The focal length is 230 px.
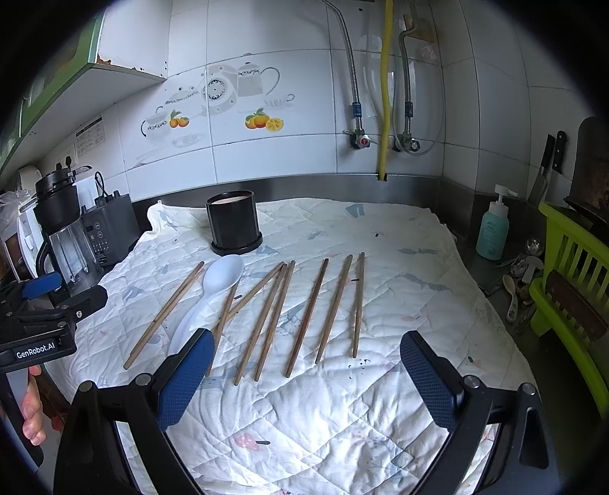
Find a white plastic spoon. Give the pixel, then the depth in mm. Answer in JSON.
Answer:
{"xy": [219, 282], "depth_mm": 369}

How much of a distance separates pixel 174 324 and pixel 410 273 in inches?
14.86

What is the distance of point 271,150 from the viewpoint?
56.1cm

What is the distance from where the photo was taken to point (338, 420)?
0.182 meters

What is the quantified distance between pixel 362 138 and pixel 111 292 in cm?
65.2

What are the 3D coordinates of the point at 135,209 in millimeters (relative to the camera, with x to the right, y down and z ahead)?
(-537, -170, 579)

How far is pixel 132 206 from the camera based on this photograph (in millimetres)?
533

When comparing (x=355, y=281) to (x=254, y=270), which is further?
(x=254, y=270)

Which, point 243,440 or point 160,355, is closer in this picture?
point 243,440

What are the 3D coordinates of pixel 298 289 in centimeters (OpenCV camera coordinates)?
(-1.1, 4.0, 35.0)

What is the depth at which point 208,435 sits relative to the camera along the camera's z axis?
17.0cm

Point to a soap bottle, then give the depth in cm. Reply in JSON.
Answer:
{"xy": [493, 229], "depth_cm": 37.3}

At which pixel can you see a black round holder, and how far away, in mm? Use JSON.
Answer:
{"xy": [233, 223], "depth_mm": 432}

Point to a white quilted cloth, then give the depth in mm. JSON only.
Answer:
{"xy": [399, 267], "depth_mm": 383}

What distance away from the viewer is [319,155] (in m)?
0.572

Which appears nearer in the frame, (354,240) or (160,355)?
(160,355)

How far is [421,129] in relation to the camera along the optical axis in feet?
1.706

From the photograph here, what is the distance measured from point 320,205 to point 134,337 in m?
0.508

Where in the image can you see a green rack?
[551,316]

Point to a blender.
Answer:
(62, 229)

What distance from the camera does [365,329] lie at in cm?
27.1

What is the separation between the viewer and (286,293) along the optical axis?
343 millimetres

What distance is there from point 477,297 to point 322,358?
10.69 inches
